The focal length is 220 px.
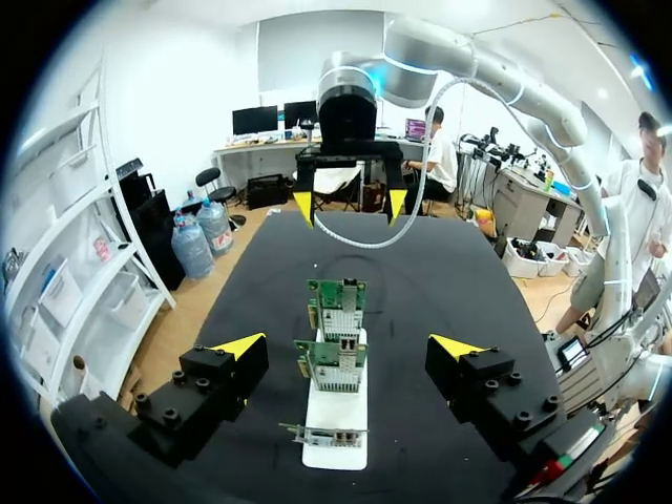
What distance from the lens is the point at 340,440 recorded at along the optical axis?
128 mm

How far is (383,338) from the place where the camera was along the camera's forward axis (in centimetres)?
34.3

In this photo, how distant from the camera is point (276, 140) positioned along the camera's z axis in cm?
212.6

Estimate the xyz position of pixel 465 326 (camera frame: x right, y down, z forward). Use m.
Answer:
(0.222, 0.129, 0.354)

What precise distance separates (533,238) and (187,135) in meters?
3.593

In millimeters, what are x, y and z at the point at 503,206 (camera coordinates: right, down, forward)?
(1443, -464, 1619)

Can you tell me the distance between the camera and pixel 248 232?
2.004 m

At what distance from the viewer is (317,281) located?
24.0 cm

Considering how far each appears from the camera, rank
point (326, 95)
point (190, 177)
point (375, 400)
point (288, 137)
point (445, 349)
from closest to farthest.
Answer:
point (445, 349) < point (326, 95) < point (375, 400) < point (190, 177) < point (288, 137)

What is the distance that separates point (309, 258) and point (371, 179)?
2005 mm

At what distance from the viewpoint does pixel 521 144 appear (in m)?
2.111

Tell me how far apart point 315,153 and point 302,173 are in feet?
0.116

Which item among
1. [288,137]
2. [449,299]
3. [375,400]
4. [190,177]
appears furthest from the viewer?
[288,137]

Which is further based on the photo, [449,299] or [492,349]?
[449,299]

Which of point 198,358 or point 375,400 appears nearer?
point 198,358

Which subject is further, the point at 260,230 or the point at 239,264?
the point at 260,230

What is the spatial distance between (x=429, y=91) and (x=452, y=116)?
9.199ft

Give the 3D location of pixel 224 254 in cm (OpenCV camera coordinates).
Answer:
(-105.8, -1.9, 170.9)

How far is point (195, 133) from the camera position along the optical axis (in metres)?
1.677

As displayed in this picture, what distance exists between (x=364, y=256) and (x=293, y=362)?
29.1 cm

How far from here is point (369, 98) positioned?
0.202m

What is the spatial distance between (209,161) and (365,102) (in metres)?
2.637

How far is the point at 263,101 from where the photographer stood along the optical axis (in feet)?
7.952
